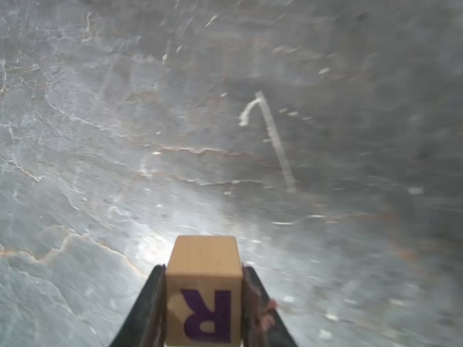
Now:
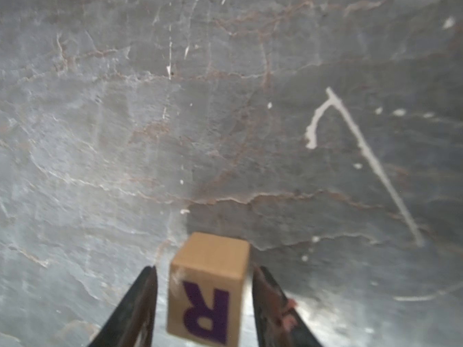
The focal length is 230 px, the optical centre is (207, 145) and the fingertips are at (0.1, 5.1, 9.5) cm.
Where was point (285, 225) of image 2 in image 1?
[219, 170]
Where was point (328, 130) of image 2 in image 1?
[254, 116]
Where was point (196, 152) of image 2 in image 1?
[172, 115]
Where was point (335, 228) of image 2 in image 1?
[247, 176]
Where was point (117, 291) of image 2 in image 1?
[94, 204]
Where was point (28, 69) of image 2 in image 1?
[59, 31]
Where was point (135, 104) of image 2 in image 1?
[137, 74]
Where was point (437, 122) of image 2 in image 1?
[309, 123]
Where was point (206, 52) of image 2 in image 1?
[190, 52]
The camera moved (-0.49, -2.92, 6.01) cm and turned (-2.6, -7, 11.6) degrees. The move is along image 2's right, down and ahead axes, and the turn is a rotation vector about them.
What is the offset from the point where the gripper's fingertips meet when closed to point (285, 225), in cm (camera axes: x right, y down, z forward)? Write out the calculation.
Same point in image 1: (219, 170)
Lens distortion: small
With the camera's turn undone = (219, 170) rotated by (2.6, 7, -11.6) degrees = (251, 154)
Parallax in y = 154 − 225 = -71 px
Pixels from centre = 154 − 145 = 9 px
Depth = (focal length × move down − pixels from centre × move ahead) ÷ parallax = (230 × (-2.92) − 9 × 6.01) ÷ (-71) = (-671.6 − 54.09) ÷ (-71) = -725.69 ÷ (-71) = 10.2 cm
Right of the camera ≈ 3.5 cm
Down from the camera ≈ 3.3 cm
Offset = (right, down, depth) − fingertips = (3.5, 3.3, 10.2) − (0.1, 5.1, 9.5) = (3.4, -1.8, 0.7) cm
Between the fingers? maybe
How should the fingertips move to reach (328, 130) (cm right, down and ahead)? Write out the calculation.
Same point in image 1: (254, 116)
Lens distortion: small
With the camera's turn undone = (254, 116) rotated by (2.6, 7, -11.6) degrees = (276, 92)
Parallax in x = 276 − 328 = -52 px
Pixels from centre = 276 − 207 = 69 px
Depth = (focal length × move right − pixels from centre × move ahead) ÷ parallax = (230 × (-0.49) − 69 × 6.01) ÷ (-52) = (-112.7 − 414.69) ÷ (-52) = -527.39 ÷ (-52) = 10.1 cm
Right of the camera = (x − centre x) × depth ÷ focal length = (328 − 207) × 10.1 ÷ 230 = 5.3 cm
Down from the camera = (y − centre y) × depth ÷ focal length = (130 − 145) × 10.1 ÷ 230 = -0.7 cm
Offset = (right, down, depth) − fingertips = (5.3, -0.7, 10.1) − (0.1, 5.1, 9.5) = (5.2, -5.8, 0.6) cm
Between the fingers? no
